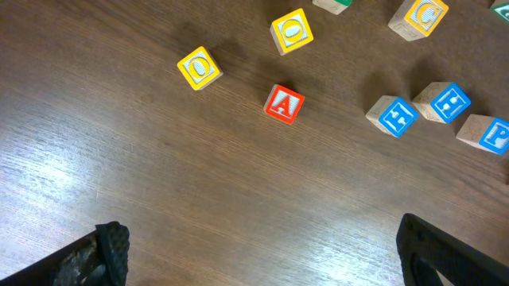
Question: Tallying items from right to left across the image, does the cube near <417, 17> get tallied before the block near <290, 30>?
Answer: Yes.

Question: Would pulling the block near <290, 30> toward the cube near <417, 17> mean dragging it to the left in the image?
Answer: No.

